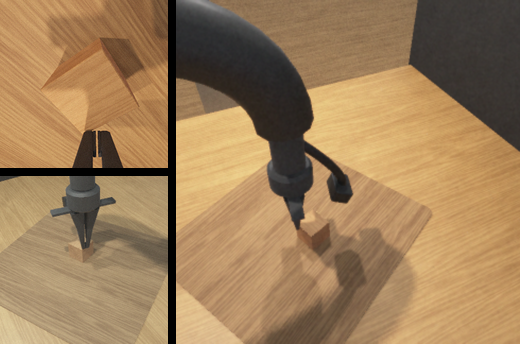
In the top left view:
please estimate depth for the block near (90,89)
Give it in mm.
I'd estimate 78 millimeters.

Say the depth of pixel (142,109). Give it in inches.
Depth: 5.2 inches.

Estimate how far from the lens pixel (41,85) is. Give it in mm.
128 millimeters or so.

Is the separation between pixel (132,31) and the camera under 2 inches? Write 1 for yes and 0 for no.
0

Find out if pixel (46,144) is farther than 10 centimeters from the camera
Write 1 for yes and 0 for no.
1

